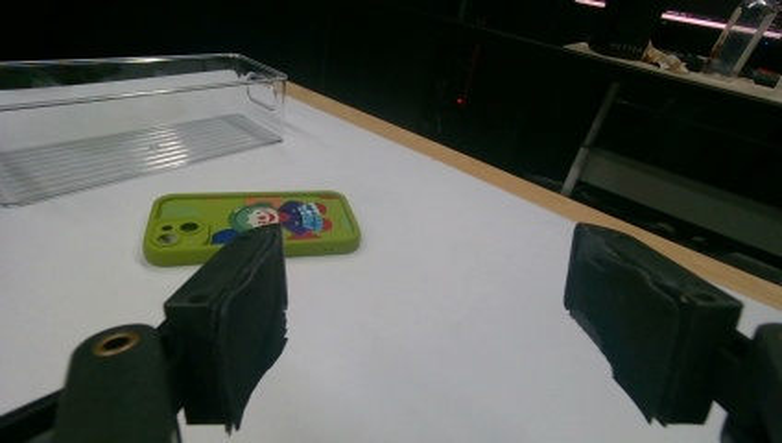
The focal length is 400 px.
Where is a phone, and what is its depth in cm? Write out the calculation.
Position in the image: (196, 220)
Edges: (147, 231), (357, 221)
Size in the image = sqrt((357 - 147)^2 + (231 - 221)^2) = 210 px
Actual size: about 15.0 cm
Depth = focal length * actual size / size in the image = 400 * 15.0 / 210 = 28.6 cm
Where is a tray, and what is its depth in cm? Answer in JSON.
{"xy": [109, 120], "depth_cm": 38.7}
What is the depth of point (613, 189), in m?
1.585
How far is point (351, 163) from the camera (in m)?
0.443
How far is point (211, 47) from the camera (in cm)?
111.9
